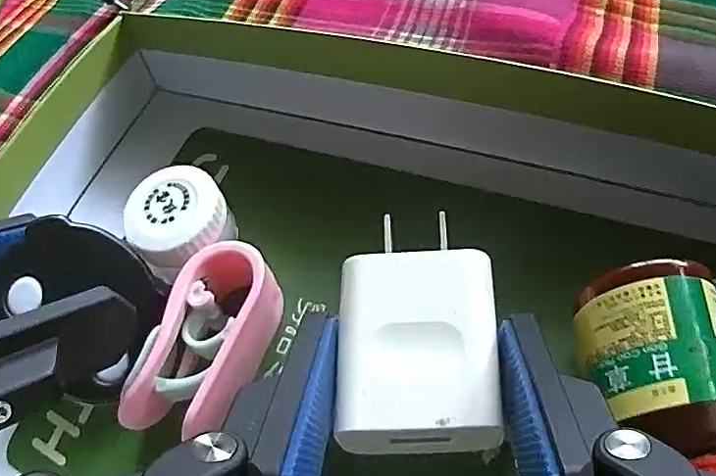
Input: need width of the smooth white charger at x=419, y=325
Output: Measured across, the smooth white charger at x=419, y=325 comes to 1.2 inches.
